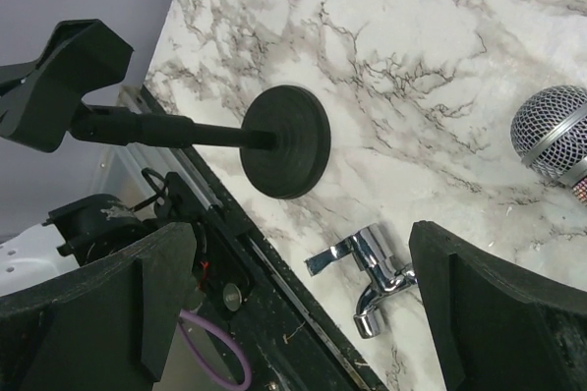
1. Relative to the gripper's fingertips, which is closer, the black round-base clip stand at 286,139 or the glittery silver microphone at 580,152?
the glittery silver microphone
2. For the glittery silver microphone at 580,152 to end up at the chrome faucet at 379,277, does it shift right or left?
left
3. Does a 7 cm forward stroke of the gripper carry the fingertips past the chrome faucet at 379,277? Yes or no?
yes
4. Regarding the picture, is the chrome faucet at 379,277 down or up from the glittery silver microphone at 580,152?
down
